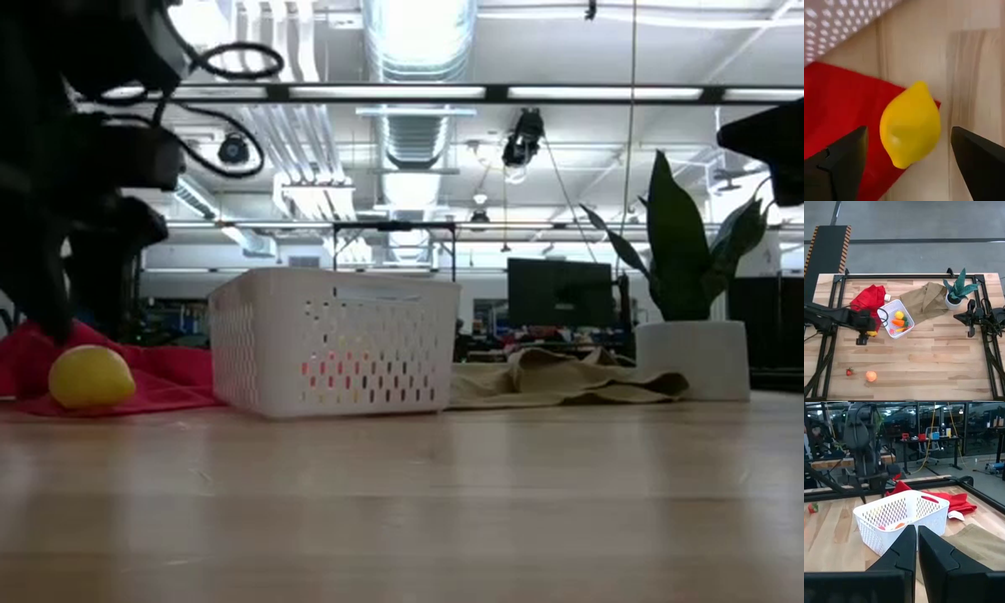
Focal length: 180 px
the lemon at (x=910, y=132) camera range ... 12.0 cm.
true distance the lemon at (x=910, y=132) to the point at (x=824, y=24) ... 8.6 cm.
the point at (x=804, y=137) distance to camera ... 15.0 cm.
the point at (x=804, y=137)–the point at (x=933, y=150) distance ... 11.3 cm.
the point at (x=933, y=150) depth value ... 15.9 cm.
